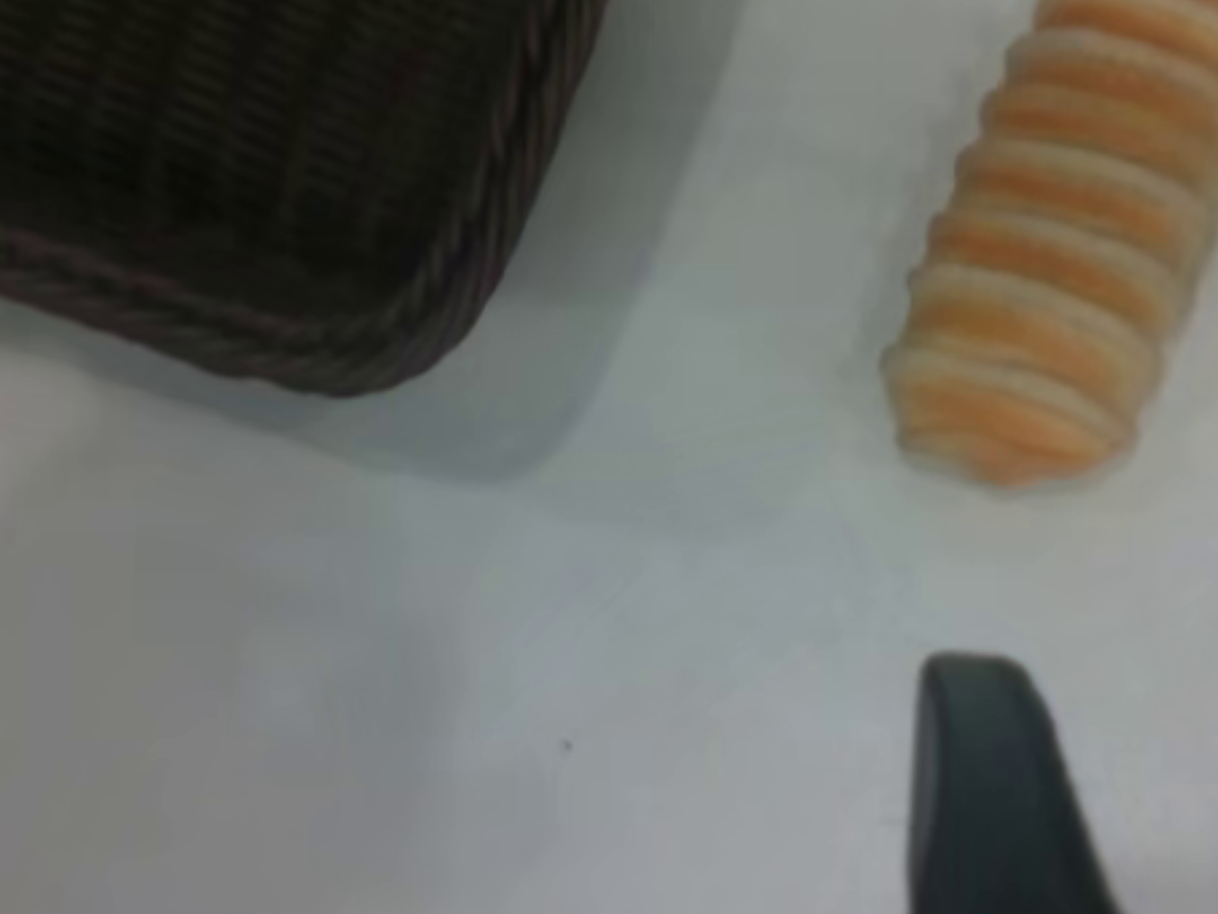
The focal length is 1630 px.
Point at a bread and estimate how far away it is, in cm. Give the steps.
Pixel: (1073, 235)
Opposite edges: (961, 161), (1205, 254)
Span in pixels = √((1205 − 961)² + (254 − 161)²) = 261 px
Actual span ≈ 6.0 cm
Distance from the camera = focal length × actual span ÷ span in pixels = 1630 × 6.0 ÷ 261 = 37.5 cm
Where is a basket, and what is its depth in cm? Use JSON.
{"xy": [195, 12], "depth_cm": 47.0}
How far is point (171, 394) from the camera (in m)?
0.457
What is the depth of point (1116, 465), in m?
0.404
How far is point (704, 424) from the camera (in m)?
0.426
